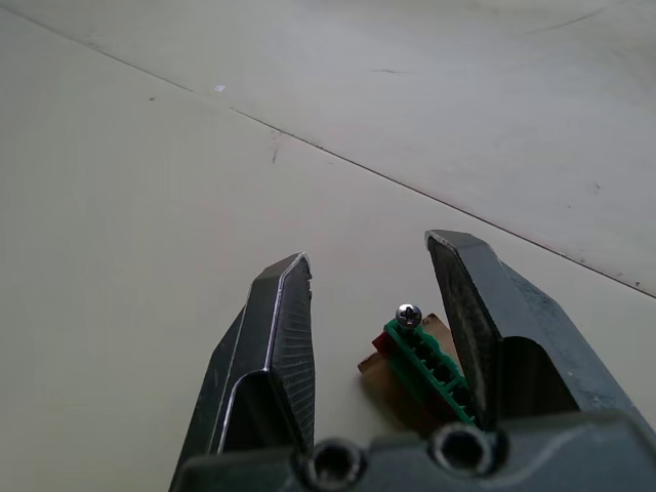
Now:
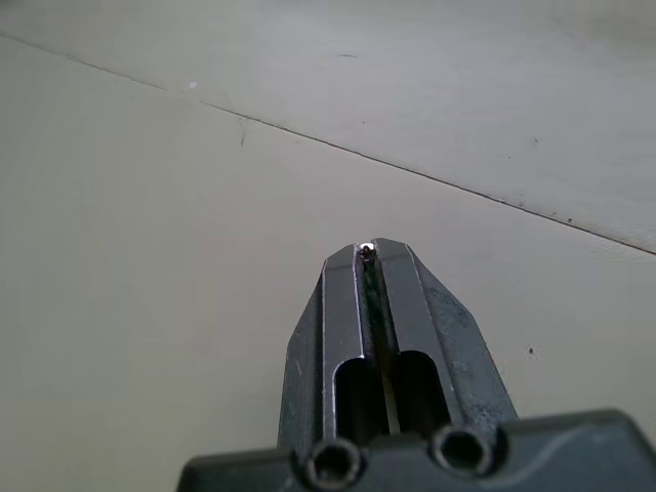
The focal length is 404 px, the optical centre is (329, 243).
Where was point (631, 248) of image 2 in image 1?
out of view
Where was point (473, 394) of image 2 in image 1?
on the gripper
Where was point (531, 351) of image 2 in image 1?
hidden
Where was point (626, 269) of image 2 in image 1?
out of view
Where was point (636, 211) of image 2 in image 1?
out of view
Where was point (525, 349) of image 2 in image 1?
hidden
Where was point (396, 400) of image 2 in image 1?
on the gripper
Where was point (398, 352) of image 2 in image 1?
on the gripper
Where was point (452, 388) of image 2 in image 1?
on the gripper
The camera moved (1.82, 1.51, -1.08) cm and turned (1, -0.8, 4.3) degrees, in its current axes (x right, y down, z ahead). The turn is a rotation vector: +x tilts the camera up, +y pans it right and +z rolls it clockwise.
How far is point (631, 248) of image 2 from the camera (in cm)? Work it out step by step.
In image 1: out of view, so can't triangulate
Depth by eye ≈ 10.9 cm
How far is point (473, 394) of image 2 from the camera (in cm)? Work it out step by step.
In image 1: it moves with the camera, so can't triangulate
Depth by eye ≈ 5.5 cm
